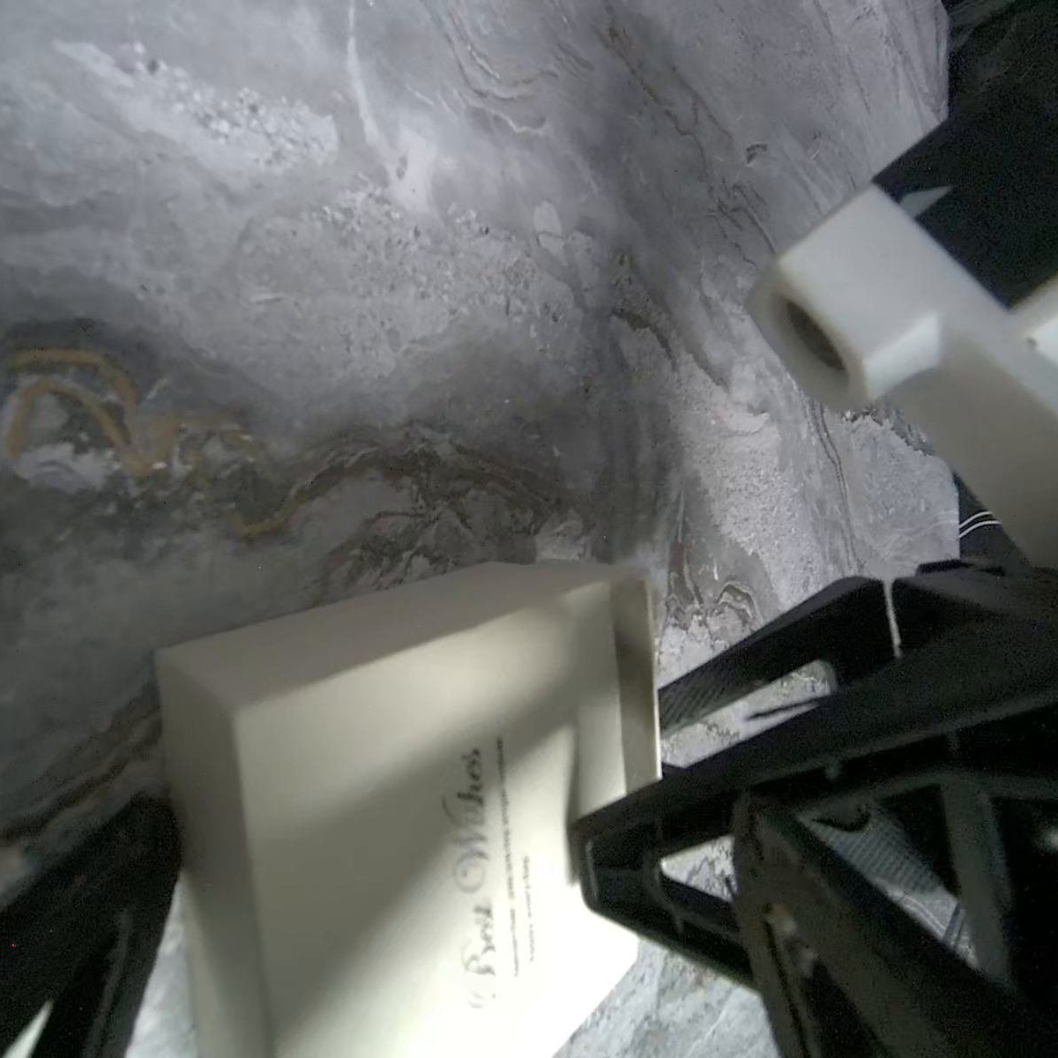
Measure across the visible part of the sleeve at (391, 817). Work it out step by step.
Real size ≈ 7.9 cm
Opposite edges: (181, 829), (599, 806)
Apparent size = sqrt((599 - 181)^2 + (829 - 806)^2) = 419 px
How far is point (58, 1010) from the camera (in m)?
0.078
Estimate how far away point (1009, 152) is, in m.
0.109
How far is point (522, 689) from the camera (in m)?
0.109
